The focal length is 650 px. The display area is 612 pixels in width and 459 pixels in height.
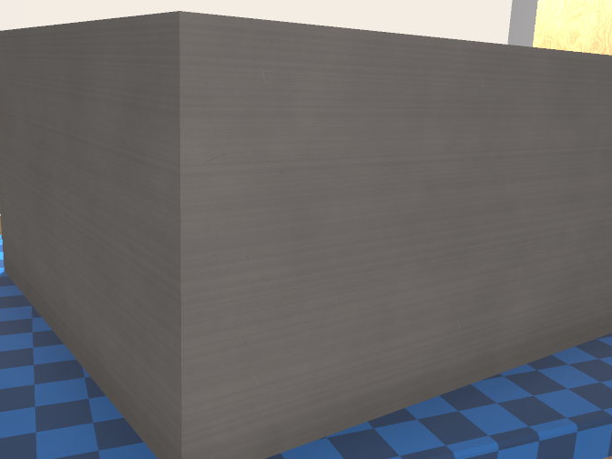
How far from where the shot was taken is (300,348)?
0.340m

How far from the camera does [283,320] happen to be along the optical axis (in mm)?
330

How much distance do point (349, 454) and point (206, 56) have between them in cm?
21.7

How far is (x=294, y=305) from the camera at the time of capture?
332 mm

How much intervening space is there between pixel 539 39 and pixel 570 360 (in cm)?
66.1

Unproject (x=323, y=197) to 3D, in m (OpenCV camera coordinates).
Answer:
(0.009, -0.016, 0.328)

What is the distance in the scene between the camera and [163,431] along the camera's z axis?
32.8 cm

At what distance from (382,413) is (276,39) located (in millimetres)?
226

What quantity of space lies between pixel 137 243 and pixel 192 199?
0.197 feet

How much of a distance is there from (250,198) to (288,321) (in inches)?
2.76

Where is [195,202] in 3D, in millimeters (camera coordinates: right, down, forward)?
(-49, -12, 287)

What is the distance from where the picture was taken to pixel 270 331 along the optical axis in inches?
12.86

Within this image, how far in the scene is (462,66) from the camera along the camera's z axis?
1.196ft

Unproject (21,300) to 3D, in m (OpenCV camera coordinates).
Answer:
(-0.240, 0.060, 0.556)

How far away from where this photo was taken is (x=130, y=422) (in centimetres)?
36.9

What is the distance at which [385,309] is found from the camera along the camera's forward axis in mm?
371

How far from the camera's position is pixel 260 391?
1.085 ft

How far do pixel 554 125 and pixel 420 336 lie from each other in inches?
6.60
